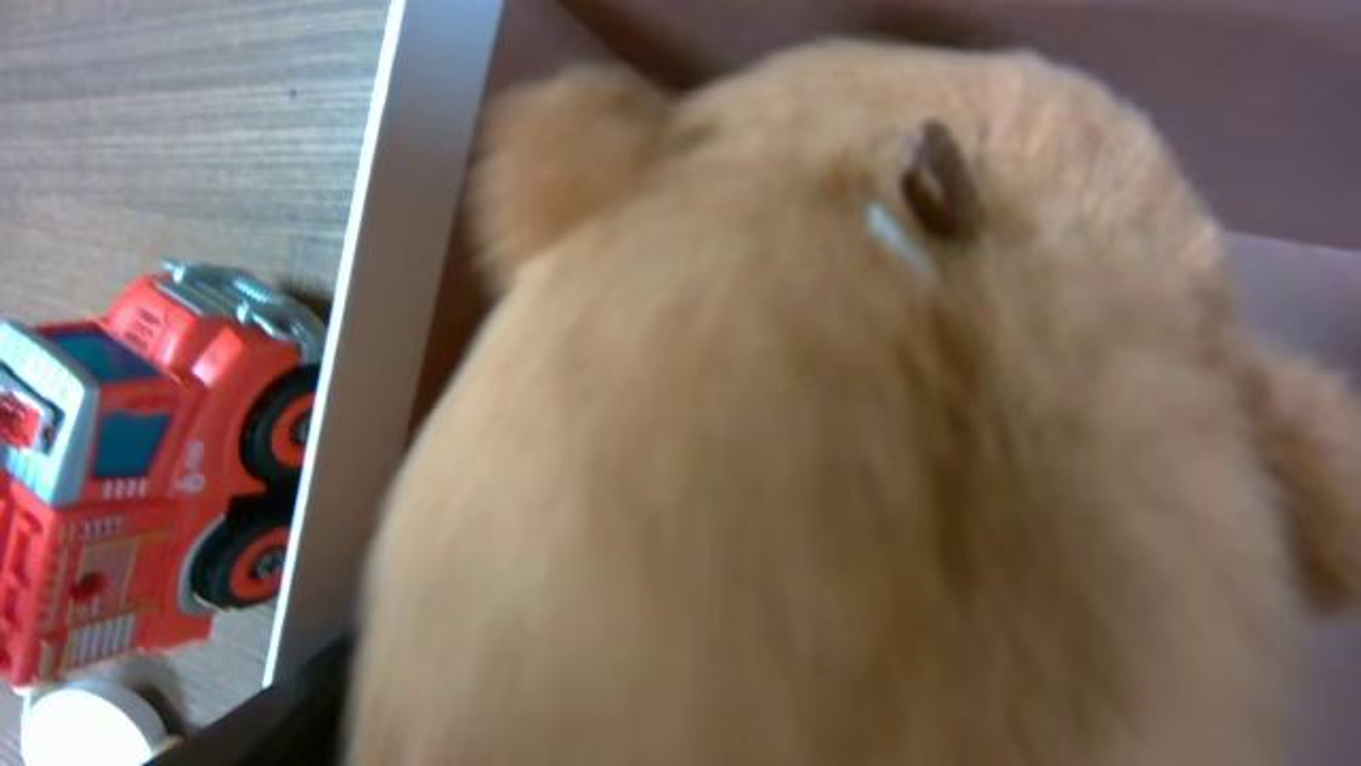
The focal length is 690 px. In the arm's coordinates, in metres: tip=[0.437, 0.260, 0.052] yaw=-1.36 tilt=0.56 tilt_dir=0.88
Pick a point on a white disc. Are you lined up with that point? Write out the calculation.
White disc: pixel (92, 724)
Spot straight below the gripper: (775, 543)
Gap right in the picture ≈ -0.224 m
Gap up in the picture ≈ -0.078 m
Picture right, in the arm's axes = (cos(yaw), sin(yaw)) = (cos(-1.36), sin(-1.36)) = (0.209, -0.978)
Picture up, in the arm's axes = (-sin(yaw), cos(yaw)) = (0.978, 0.209)
Move = gap right × picture right + gap up × picture up = -0.224 × (0.209, -0.978) + (-0.078) × (0.978, 0.209) = (-0.123, 0.203) m
Target = tip + move = (0.437, 0.260) + (-0.123, 0.203) = (0.314, 0.463) m
Distance to move = √((-0.123)² + 0.203²) = 0.237 m
Lined up (within 0.02 m)? 0.237 ≥ 0.02, so no
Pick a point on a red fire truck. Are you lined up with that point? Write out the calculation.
Red fire truck: pixel (158, 394)
Spot straight below the gripper: (775, 543)
Gap right in the picture ≈ -0.129 m
Gap up in the picture ≈ 0.032 m
Picture right, in the arm's axes = (cos(yaw), sin(yaw)) = (cos(-1.36), sin(-1.36)) = (0.209, -0.978)
Picture up, in the arm's axes = (-sin(yaw), cos(yaw)) = (0.978, 0.209)
Move = gap right × picture right + gap up × picture up = -0.129 × (0.209, -0.978) + 0.032 × (0.978, 0.209) = (0.004, 0.133) m
Target = tip + move = (0.437, 0.260) + (0.004, 0.133) = (0.441, 0.393) m
Distance to move = √(0.004² + 0.133²) = 0.133 m
Lined up (within 0.02 m)? 0.133 ≥ 0.02, so no
